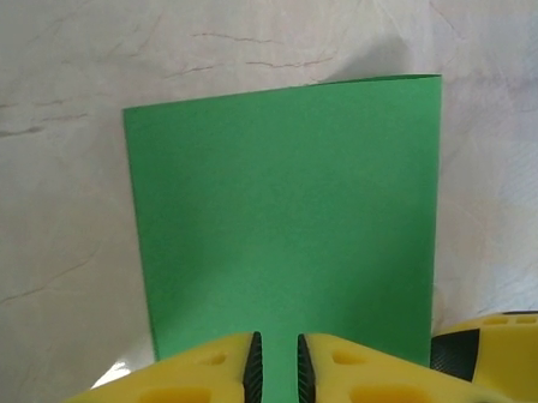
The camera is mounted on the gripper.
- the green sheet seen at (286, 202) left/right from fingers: 2 mm right.
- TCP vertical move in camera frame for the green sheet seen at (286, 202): Up.
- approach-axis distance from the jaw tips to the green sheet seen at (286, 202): 35 mm.
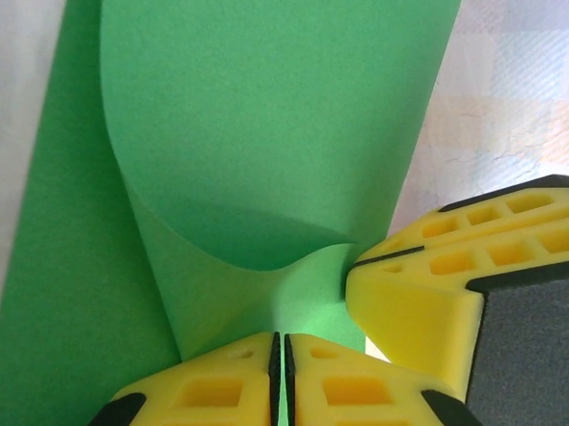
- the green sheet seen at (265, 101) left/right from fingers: 3 mm left.
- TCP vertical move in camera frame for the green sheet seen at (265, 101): Up.
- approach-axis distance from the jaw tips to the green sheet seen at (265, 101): 7 mm.
